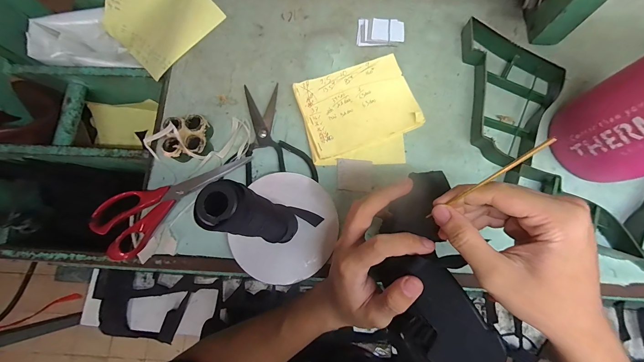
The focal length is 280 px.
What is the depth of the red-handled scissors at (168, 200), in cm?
37.0
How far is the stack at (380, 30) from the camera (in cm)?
42.1
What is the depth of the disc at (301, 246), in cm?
35.7
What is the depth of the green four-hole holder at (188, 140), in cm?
37.8
